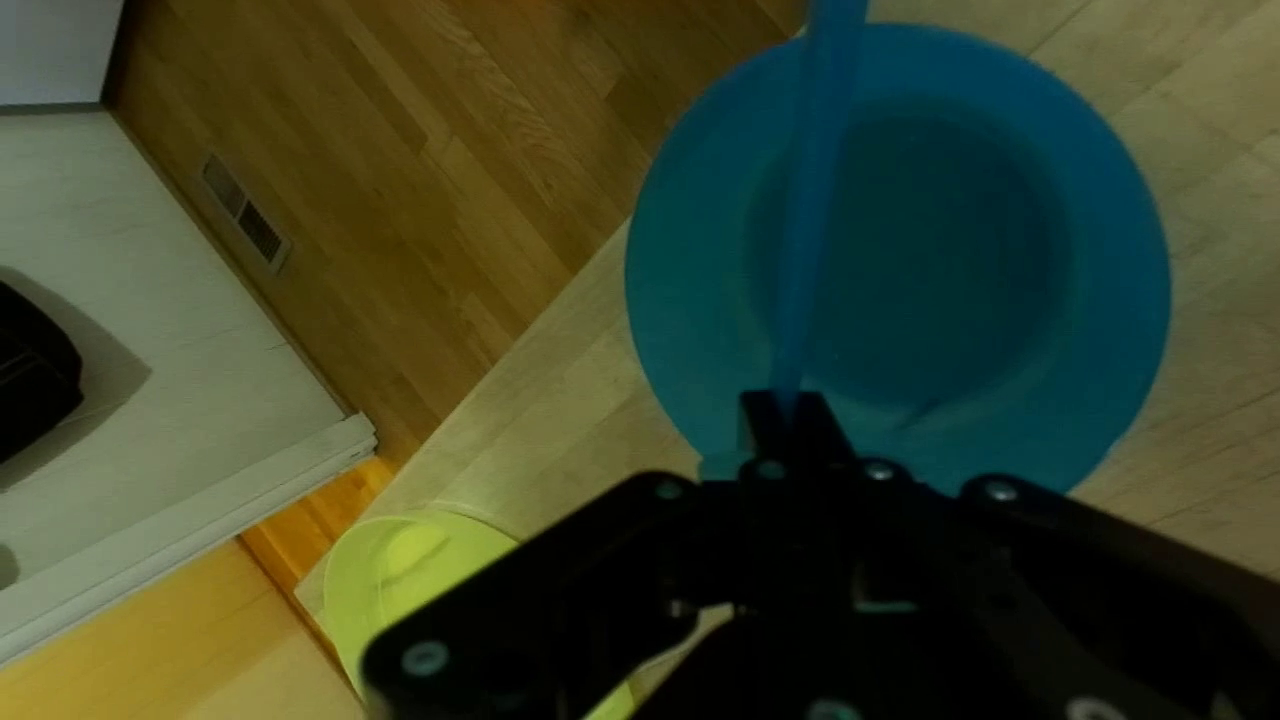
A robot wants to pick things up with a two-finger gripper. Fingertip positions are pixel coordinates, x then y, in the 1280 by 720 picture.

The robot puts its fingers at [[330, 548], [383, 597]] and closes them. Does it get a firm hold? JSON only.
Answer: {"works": true}

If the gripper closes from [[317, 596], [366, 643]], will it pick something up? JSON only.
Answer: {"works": false, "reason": "slips"}

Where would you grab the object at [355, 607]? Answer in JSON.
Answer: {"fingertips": [[319, 534], [395, 606]]}

